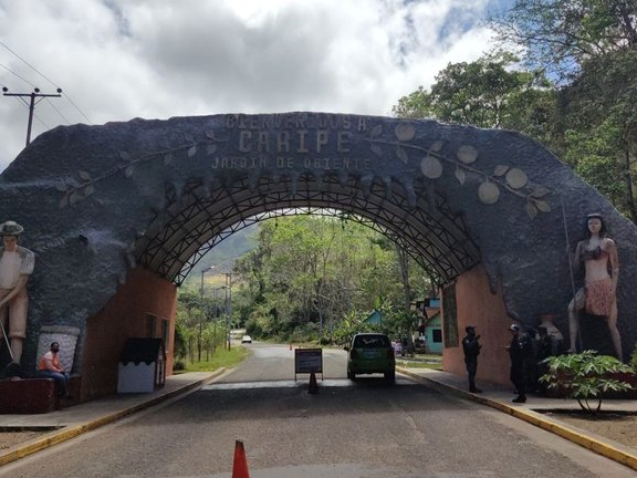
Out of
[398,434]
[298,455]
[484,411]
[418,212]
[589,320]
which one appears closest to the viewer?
[298,455]

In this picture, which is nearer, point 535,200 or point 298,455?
point 298,455

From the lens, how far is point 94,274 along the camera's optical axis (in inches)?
529

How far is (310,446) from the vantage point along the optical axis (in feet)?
26.2

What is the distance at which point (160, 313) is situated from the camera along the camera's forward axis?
72.1 ft

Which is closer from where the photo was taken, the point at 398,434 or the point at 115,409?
the point at 398,434

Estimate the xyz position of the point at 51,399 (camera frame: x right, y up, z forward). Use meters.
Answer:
(-5.82, -3.50, 11.90)

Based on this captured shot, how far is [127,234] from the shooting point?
14.1 metres

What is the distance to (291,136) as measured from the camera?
1486cm

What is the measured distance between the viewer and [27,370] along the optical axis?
12.8 m

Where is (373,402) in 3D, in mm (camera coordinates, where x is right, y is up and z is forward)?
(1316, -3920, 13144)

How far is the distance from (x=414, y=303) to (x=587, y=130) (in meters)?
29.9

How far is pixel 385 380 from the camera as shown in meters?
19.4

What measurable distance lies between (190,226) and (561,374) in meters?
13.3

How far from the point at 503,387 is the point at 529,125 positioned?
17.3m

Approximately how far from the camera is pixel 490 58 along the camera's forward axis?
31190 millimetres

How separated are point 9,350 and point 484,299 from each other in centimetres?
1390

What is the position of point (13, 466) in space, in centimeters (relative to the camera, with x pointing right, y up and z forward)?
(-417, -311, 748)

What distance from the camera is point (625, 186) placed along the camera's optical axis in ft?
74.2

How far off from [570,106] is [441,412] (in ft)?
60.6

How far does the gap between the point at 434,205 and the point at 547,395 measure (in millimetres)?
5605

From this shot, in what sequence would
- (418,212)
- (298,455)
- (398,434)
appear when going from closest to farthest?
(298,455) < (398,434) < (418,212)

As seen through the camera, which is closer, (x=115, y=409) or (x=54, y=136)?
(x=115, y=409)
